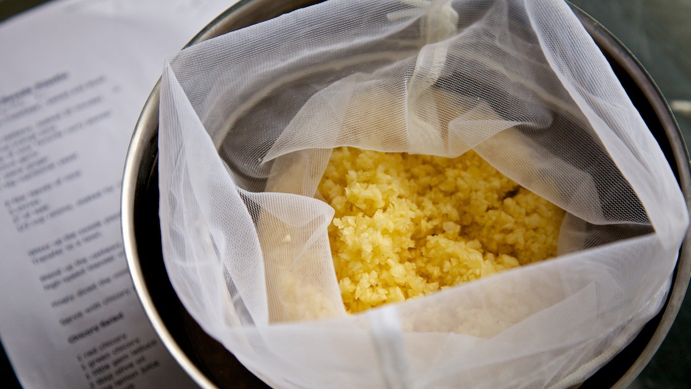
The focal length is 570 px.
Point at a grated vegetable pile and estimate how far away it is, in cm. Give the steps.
Pixel: (428, 224)
Opposite edges: (329, 226), (561, 222)
Apparent span = √((561 − 329)² + (226 − 222)²) = 232 px
Physical span ≈ 10.0 cm
Distance from the camera = focal length × physical span ÷ apparent span = 570 × 10.0 ÷ 232 = 24.6 cm
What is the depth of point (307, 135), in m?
0.254
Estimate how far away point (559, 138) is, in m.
0.256
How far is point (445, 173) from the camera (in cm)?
26.0
